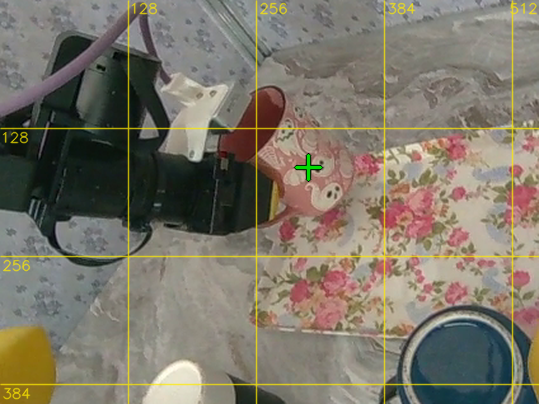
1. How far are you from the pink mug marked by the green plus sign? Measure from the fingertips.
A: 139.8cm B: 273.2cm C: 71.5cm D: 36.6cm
D
